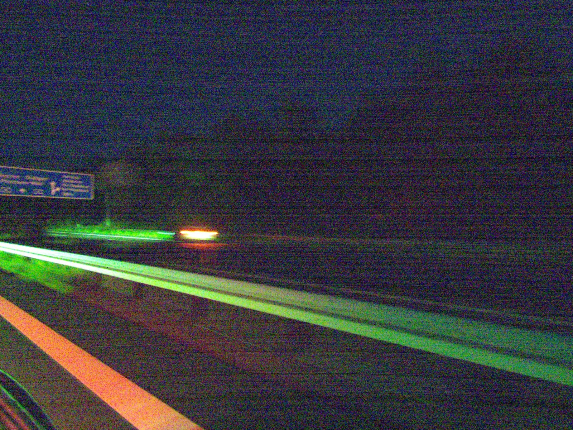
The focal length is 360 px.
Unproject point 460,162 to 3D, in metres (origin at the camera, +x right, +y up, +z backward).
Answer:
(11.44, 3.33, -23.07)

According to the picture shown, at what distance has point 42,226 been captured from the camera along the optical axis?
21.8 meters

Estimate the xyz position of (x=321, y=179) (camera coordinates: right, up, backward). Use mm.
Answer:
(3305, 3222, -33292)

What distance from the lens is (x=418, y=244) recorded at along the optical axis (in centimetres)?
2213

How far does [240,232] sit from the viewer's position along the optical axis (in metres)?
39.6

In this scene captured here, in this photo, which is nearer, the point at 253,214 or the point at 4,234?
the point at 4,234

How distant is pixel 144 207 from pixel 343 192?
3730 cm

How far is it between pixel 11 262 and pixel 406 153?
2360 cm

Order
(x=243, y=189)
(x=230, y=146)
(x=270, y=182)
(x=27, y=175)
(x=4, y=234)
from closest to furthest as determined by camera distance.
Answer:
(x=4, y=234)
(x=270, y=182)
(x=243, y=189)
(x=230, y=146)
(x=27, y=175)

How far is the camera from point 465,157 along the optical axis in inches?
900

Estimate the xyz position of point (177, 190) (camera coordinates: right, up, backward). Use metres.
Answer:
(-16.29, 3.55, -53.99)

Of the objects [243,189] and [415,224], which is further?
[243,189]

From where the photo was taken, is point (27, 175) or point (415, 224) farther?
point (27, 175)

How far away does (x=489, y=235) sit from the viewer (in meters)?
22.7

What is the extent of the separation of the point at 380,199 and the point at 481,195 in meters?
7.36

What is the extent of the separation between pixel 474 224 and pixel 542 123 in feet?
23.4

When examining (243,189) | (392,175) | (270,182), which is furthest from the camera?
(243,189)

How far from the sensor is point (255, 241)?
3198cm

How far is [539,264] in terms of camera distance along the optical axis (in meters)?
14.8

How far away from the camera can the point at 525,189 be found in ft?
71.7

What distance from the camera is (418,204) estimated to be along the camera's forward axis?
2676 centimetres

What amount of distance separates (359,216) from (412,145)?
23.2 feet

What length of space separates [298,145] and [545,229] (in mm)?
20887
